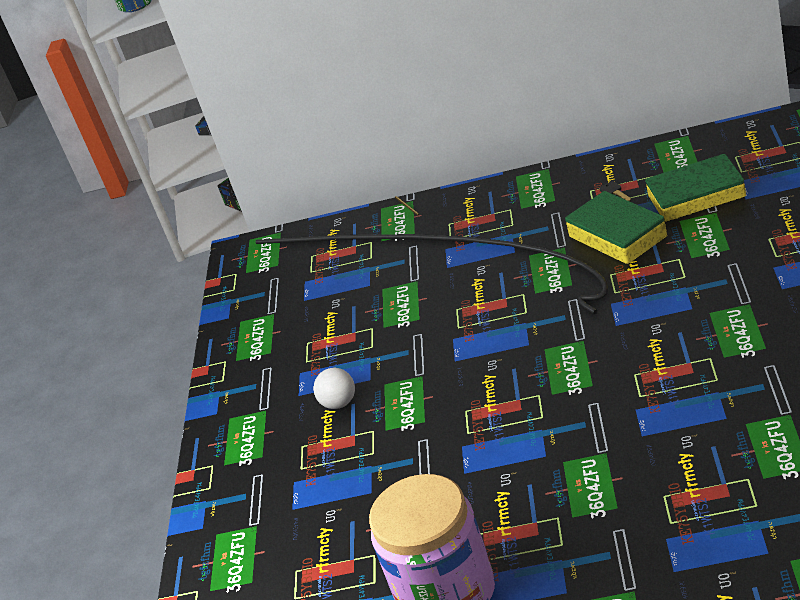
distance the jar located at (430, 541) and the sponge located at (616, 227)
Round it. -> around 0.5 m
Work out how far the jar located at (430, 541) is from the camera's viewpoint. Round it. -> around 1.2 m
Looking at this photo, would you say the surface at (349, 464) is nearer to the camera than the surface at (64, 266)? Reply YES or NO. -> YES
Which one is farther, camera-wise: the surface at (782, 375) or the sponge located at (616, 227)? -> the sponge located at (616, 227)
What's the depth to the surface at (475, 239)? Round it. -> around 1.7 m
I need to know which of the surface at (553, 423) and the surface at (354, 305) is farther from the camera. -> the surface at (354, 305)
